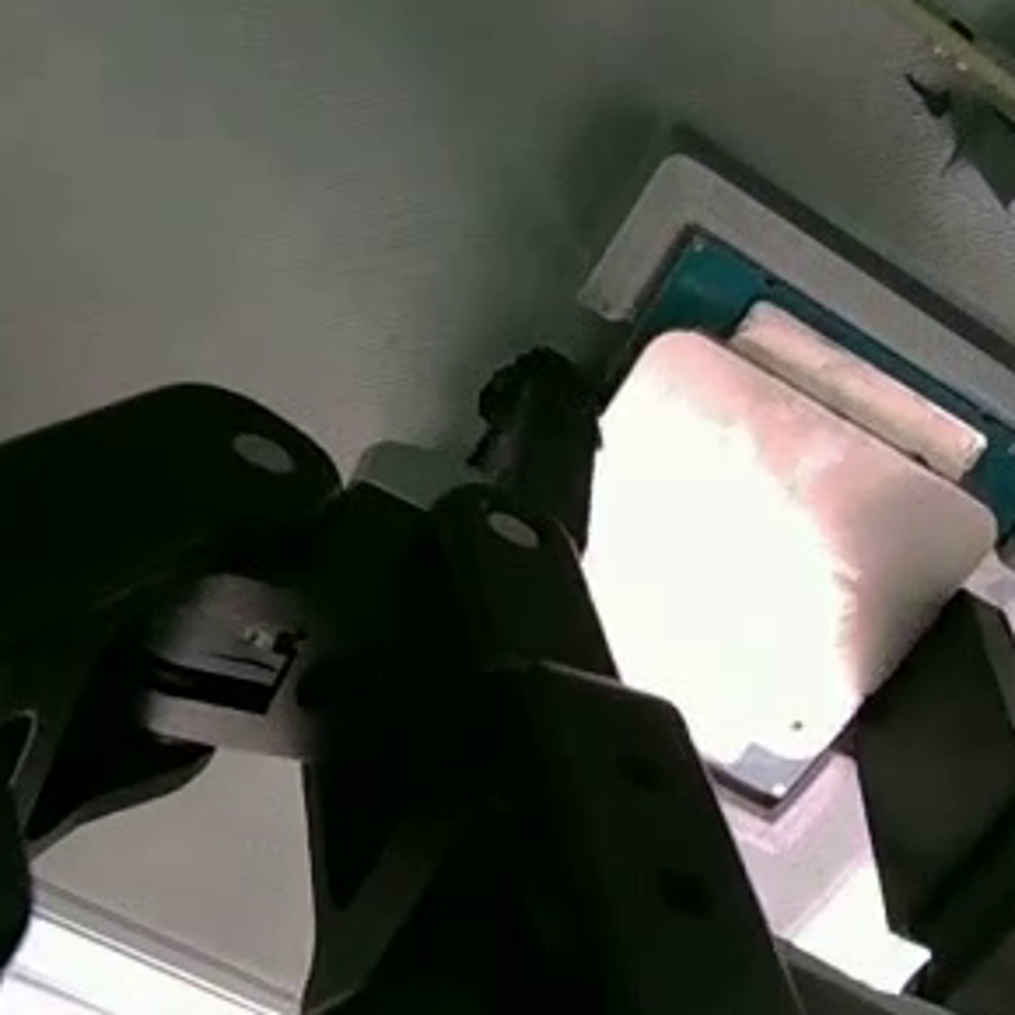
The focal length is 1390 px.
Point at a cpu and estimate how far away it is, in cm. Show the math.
Location: (768, 561)
Edges: (600, 421), (889, 671)
Apparent size = √((889 − 600)² + (671 − 421)²) = 382 px
True size ≈ 4.3 cm
Depth = focal length × true size ÷ apparent size = 1390 × 4.3 ÷ 382 = 15.6 cm
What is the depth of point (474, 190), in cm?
14.3
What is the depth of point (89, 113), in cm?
14.0
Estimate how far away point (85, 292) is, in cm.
15.0
